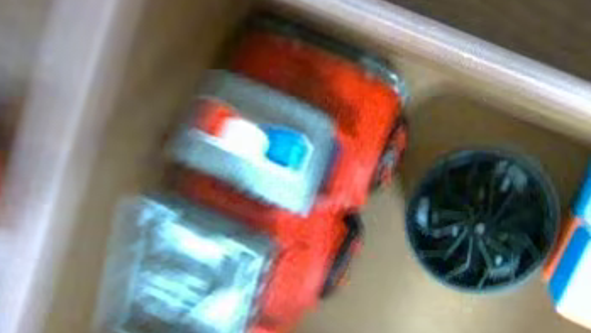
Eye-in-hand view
shallower of the spot at (71, 7) and the spot at (573, 222) - the spot at (573, 222)
the spot at (307, 274) distance from viewpoint - 17.5 centimeters
the spot at (295, 256) / the spot at (307, 274) distance - 1.1 centimeters
